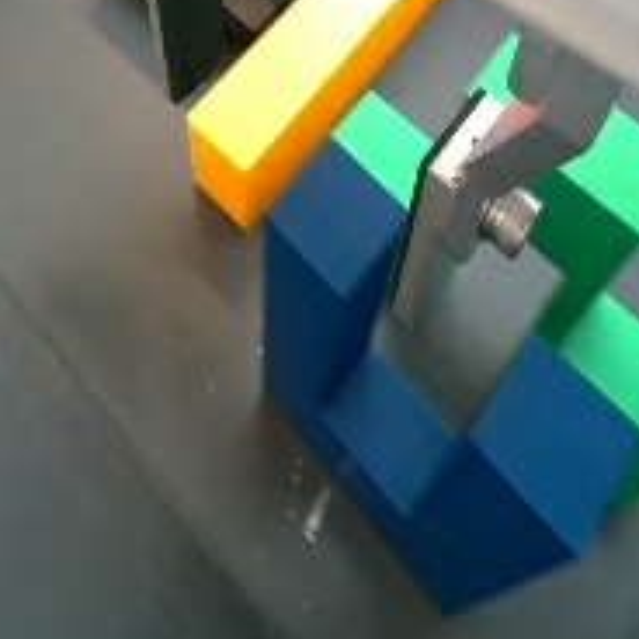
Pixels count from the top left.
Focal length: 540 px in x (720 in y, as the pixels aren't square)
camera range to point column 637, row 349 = 21.1 centimeters
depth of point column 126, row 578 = 17.6 centimeters
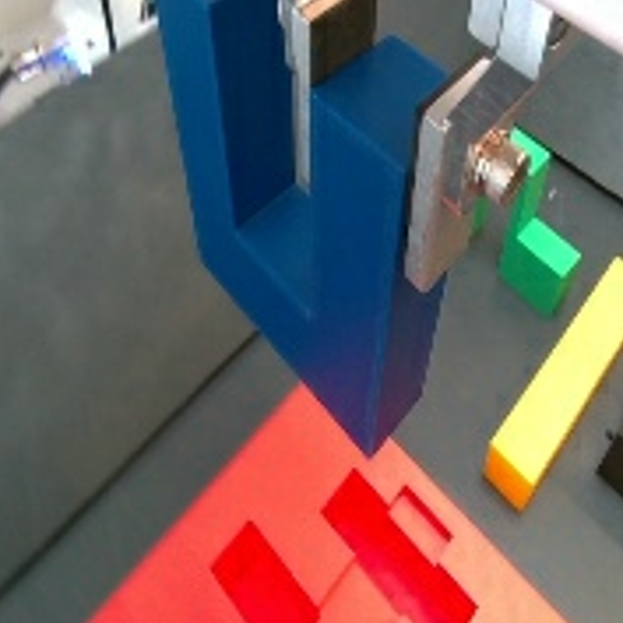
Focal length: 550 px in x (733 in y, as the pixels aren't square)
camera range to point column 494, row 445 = 39.8 centimeters
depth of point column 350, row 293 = 16.9 centimeters
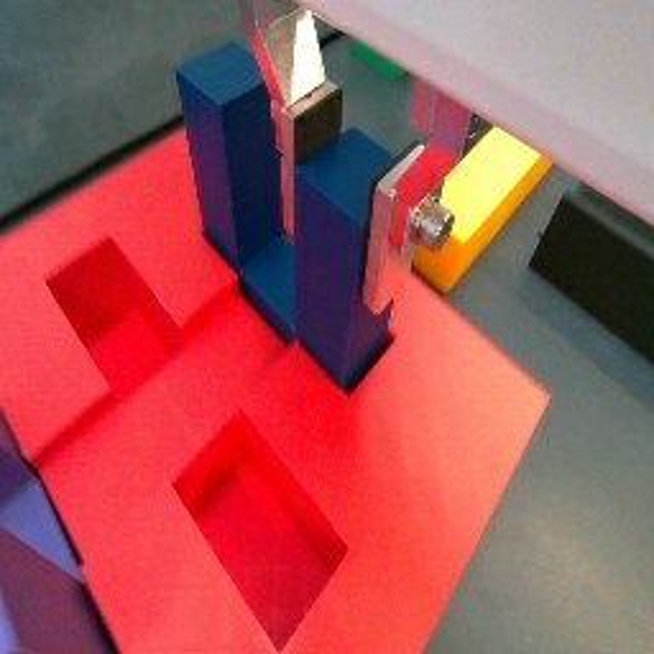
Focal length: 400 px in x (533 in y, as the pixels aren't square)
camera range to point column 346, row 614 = 13.0 centimeters
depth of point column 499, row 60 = 6.3 centimeters
